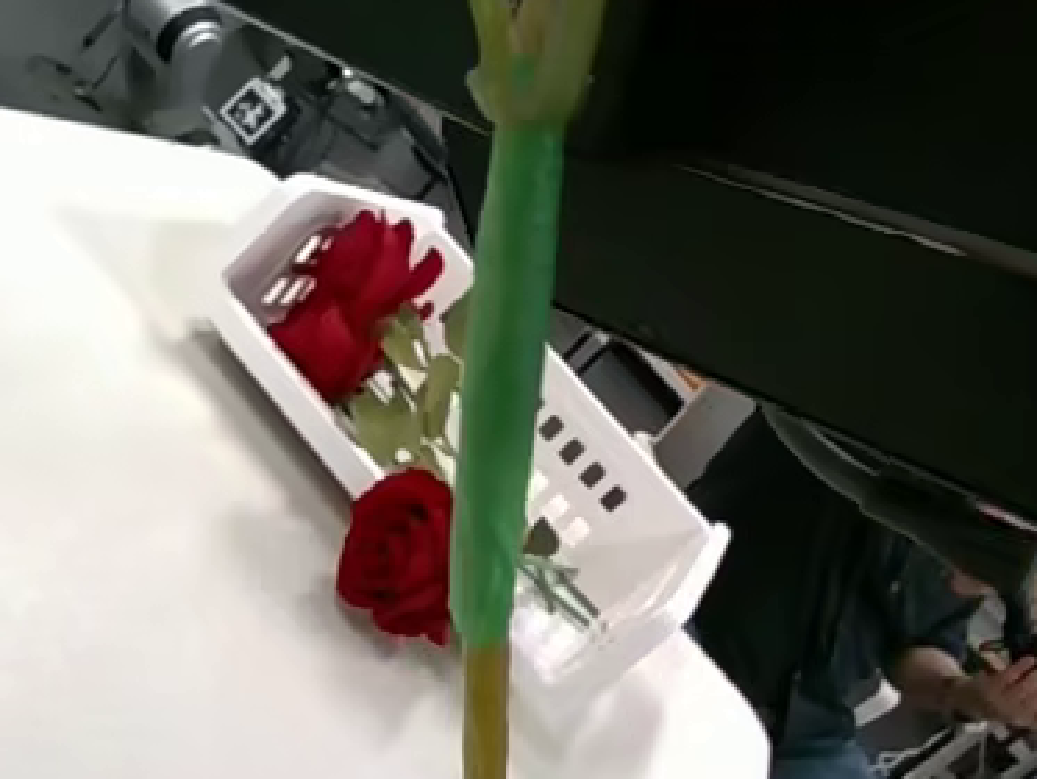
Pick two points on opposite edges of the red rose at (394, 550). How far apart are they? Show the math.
Actual span ≈ 8.6 cm
Endpoints: (392, 631), (396, 473)
Apparent span = sqrt((396 - 392)^2 + (631 - 473)^2) = 158 px
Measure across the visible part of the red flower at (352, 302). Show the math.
Actual span ≈ 11.6 cm
Endpoints: (295, 360), (413, 242)
Apparent span = sqrt((413 - 295)^2 + (360 - 242)^2) = 167 px
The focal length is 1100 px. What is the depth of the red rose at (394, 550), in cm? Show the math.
Depth = focal length * actual span / apparent span = 1100 * 8.6 / 158 = 59.9 cm
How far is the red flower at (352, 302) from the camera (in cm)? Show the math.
Depth = focal length * actual span / apparent span = 1100 * 11.6 / 167 = 76.4 cm
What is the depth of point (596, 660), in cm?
63.4
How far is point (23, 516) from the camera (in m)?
0.466
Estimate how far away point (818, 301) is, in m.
0.107
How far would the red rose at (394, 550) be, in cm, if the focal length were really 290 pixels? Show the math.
Depth = focal length * actual span / apparent span = 290 * 8.6 / 158 = 15.8 cm
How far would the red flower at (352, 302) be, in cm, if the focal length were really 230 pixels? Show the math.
Depth = focal length * actual span / apparent span = 230 * 11.6 / 167 = 16.0 cm
